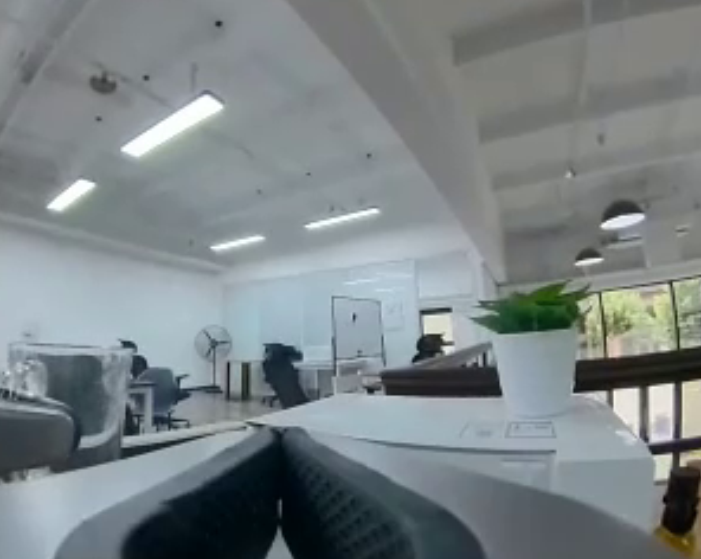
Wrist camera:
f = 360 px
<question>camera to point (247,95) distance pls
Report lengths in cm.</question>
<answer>Approximately 347.3 centimetres</answer>
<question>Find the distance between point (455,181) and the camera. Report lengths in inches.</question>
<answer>Approximately 103.0 inches</answer>
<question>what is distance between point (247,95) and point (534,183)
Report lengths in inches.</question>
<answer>Approximately 172.5 inches</answer>
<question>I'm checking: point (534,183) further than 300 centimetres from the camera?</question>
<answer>Yes</answer>
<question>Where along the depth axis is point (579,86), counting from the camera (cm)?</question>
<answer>Approximately 365.6 centimetres</answer>
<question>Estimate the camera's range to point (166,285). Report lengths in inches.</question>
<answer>Approximately 226.1 inches</answer>
